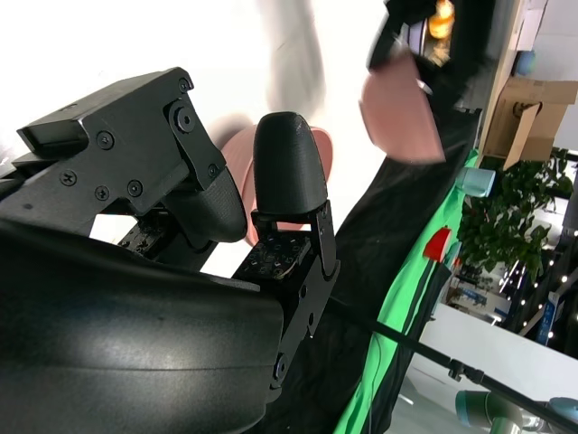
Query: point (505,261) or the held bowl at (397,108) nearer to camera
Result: The nearer one is the held bowl at (397,108).
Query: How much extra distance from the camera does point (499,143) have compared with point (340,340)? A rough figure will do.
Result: My estimate is 0.8 meters.
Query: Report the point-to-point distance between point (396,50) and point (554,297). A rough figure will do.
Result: Roughly 4.9 meters in a straight line.
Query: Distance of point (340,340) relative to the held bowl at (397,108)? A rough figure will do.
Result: ~0.7 meters
